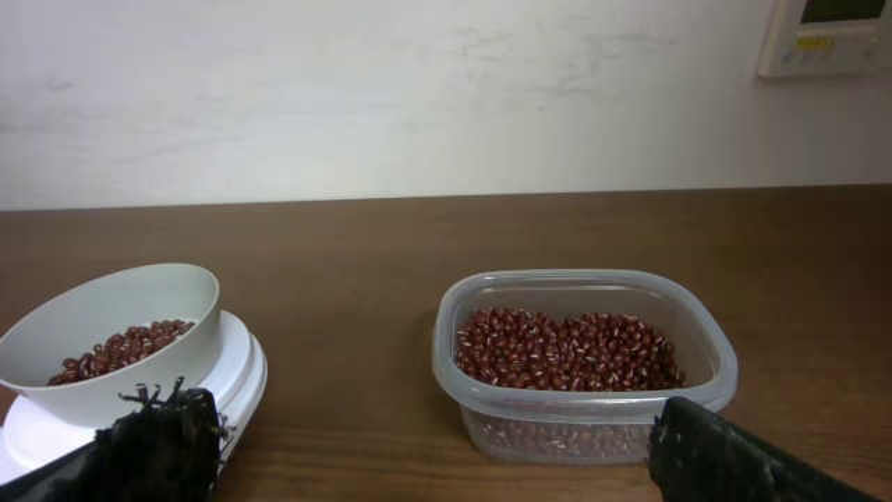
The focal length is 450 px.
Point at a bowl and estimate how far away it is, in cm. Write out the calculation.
Location: (531, 426)
Endpoints: (434, 366), (736, 366)
Size in the image = 736 - 434 = 302 px
Real size ≈ 15.6 cm
Depth = focal length × real size / size in the image = 450 × 15.6 / 302 = 23.2 cm
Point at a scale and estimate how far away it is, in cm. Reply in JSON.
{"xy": [42, 438], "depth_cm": 25.9}
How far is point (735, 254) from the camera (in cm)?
45.9
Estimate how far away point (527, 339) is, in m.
0.290
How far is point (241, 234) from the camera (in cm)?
55.9
